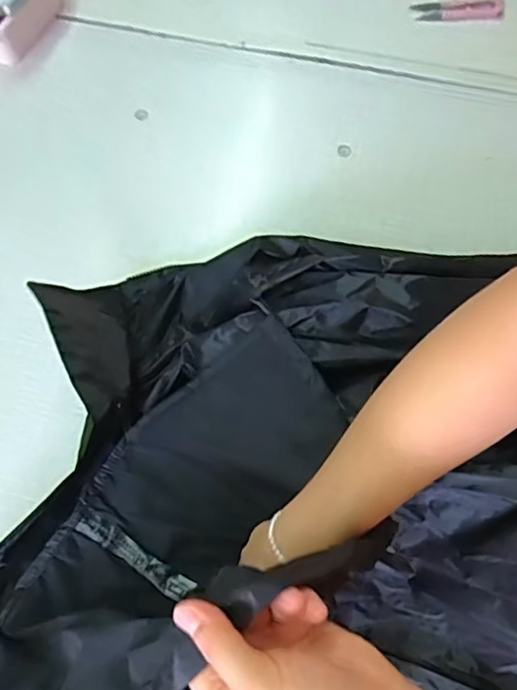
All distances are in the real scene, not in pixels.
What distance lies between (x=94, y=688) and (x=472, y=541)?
29.9 cm

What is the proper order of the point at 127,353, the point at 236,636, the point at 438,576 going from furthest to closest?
the point at 127,353, the point at 438,576, the point at 236,636

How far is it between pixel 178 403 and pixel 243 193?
24.8 cm

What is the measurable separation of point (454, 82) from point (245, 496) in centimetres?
50.7

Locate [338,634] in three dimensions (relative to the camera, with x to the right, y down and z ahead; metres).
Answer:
(0.040, 0.145, 0.248)

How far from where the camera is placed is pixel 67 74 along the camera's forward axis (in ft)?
2.29

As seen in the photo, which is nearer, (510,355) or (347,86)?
(510,355)

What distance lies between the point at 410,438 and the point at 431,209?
36.3 cm

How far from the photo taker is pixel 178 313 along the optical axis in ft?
1.79

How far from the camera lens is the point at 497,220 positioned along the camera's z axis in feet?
1.89

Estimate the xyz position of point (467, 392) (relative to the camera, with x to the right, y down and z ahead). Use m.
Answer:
(0.111, 0.027, 0.284)

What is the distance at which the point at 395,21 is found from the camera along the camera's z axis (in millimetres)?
697

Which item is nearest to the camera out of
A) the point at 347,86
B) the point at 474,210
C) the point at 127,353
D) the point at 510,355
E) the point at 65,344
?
the point at 510,355

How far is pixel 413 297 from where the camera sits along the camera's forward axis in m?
0.45

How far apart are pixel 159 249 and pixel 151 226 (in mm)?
28

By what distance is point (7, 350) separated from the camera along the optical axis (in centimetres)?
55.8

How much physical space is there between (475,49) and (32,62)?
19.24 inches

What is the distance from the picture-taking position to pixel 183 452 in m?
0.45

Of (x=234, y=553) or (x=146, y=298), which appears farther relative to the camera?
(x=146, y=298)

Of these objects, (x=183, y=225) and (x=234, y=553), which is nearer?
(x=234, y=553)

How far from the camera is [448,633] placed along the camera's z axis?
1.276 ft

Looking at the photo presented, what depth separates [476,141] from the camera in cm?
62.8

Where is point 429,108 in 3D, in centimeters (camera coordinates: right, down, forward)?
(18.6, -24.0, 64.8)
